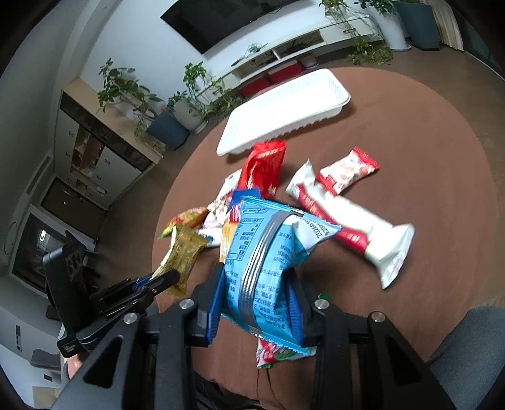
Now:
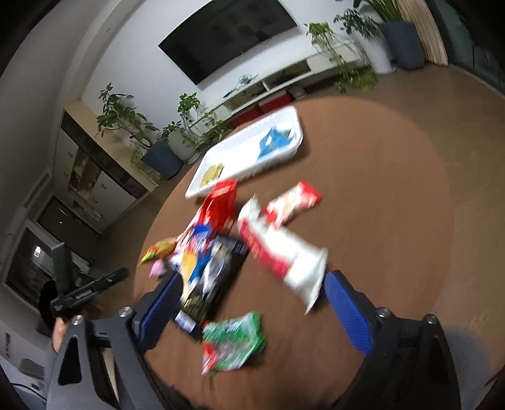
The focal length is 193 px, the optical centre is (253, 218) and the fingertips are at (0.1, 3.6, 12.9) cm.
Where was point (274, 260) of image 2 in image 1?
[348, 233]
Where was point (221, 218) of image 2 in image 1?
[266, 183]
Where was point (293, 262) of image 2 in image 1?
[368, 236]
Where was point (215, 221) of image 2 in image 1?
[260, 187]
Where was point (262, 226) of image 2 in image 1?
[320, 194]
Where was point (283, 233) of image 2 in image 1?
[347, 203]
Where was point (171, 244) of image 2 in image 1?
[198, 215]
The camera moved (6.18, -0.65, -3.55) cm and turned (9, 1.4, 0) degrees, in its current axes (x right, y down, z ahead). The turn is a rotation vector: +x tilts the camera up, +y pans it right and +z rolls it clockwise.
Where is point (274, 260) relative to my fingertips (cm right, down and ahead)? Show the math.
Match in image 1: (348, 233)
Lens distortion: too large to triangulate
Depth by eye ≈ 20.3 cm
Right of the camera = (x - centre x) · depth / focal length = (274 - 253) · 20.3 / 193 = 2.2 cm
Down from the camera = (y - centre y) · depth / focal length = (260 - 218) · 20.3 / 193 = 4.4 cm
Offset = (right, down, depth) - fingertips = (2.2, 4.4, 20.3) - (0.1, 3.6, 12.9) = (2.1, 0.8, 7.4) cm
If I closed now, would that point be between the fingertips? no
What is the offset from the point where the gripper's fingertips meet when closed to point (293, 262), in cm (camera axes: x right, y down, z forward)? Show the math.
Match in image 1: (368, 236)
Lens distortion: too large to triangulate
Depth by eye ≈ 18.6 cm
Right of the camera ≈ 4.0 cm
Down from the camera ≈ 4.4 cm
Offset = (right, down, depth) - fingertips = (4.0, 4.4, 18.6) - (0.1, 3.6, 12.9) = (3.9, 0.8, 5.7) cm
If I closed now, would that point be between the fingertips? no
